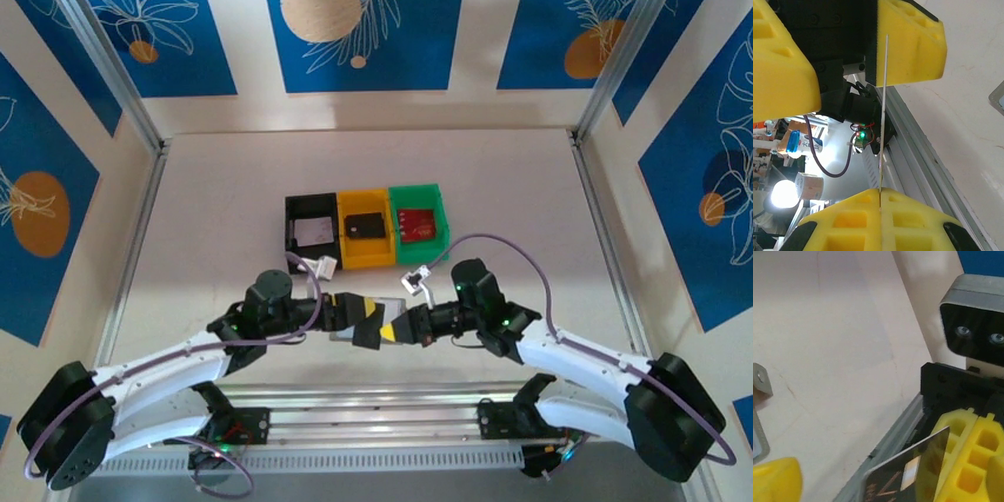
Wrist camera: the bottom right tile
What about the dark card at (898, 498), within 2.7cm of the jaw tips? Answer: yes
